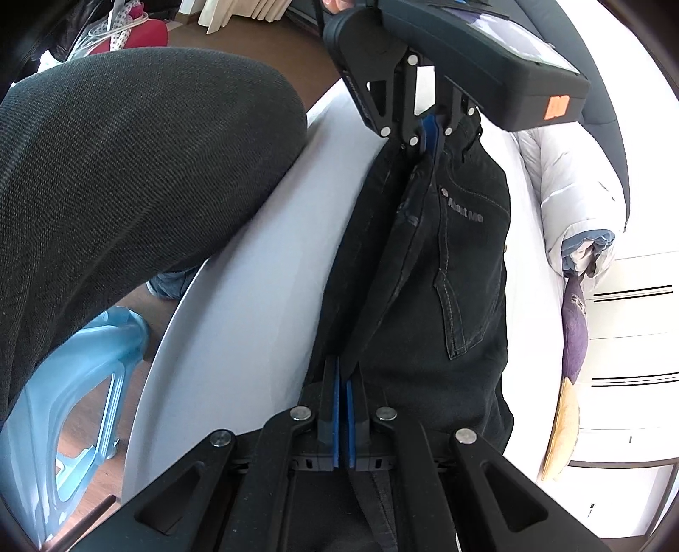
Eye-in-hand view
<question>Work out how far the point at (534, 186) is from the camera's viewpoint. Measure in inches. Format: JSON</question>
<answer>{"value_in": 23.0}</answer>
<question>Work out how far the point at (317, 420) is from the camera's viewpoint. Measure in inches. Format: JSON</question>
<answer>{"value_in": 3.0}</answer>
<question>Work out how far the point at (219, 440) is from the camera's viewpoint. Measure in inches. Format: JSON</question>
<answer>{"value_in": 2.5}</answer>
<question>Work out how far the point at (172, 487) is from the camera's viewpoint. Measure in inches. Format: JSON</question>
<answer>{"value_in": 1.7}</answer>
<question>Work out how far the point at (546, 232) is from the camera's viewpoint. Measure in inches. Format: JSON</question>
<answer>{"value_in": 20.0}</answer>
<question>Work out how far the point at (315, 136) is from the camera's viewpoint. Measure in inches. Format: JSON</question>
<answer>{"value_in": 5.4}</answer>
